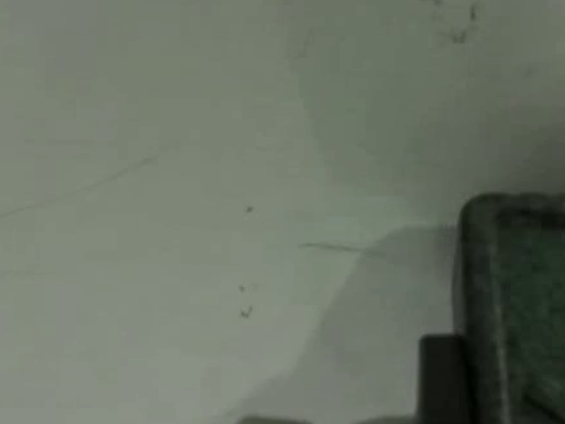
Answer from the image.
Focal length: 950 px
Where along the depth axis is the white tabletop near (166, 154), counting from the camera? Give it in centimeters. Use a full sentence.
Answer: The distance from the camera to the white tabletop near (166, 154) is 22.8 cm.
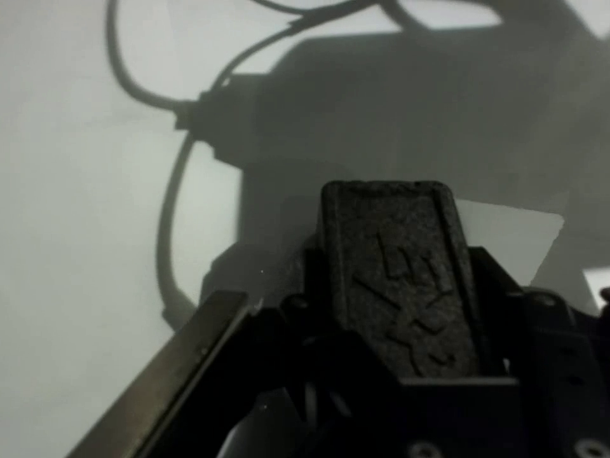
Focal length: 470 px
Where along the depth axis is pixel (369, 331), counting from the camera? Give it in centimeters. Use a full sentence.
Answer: The distance from the camera to pixel (369, 331) is 13.5 cm.
